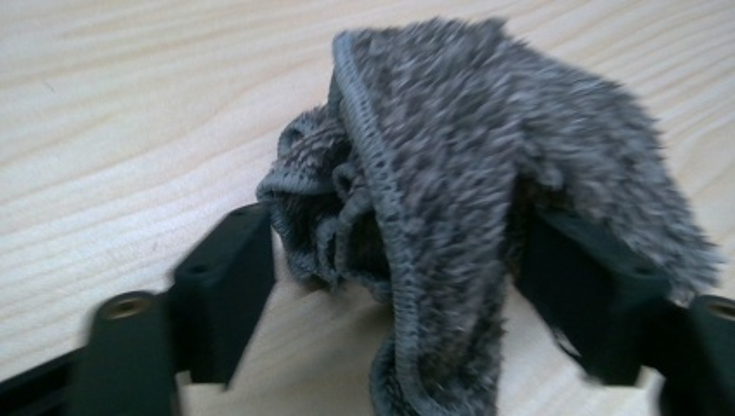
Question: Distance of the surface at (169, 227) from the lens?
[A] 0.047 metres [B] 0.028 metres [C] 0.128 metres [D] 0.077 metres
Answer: [C] 0.128 metres

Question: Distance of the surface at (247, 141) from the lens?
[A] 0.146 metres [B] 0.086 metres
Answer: [A] 0.146 metres

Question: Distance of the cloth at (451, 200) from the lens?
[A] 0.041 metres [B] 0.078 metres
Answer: [B] 0.078 metres

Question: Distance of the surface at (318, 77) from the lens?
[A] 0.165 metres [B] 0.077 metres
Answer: [A] 0.165 metres

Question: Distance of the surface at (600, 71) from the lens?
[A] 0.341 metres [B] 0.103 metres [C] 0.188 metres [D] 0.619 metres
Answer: [C] 0.188 metres

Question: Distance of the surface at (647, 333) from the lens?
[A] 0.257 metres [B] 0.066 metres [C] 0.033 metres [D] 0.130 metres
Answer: [B] 0.066 metres

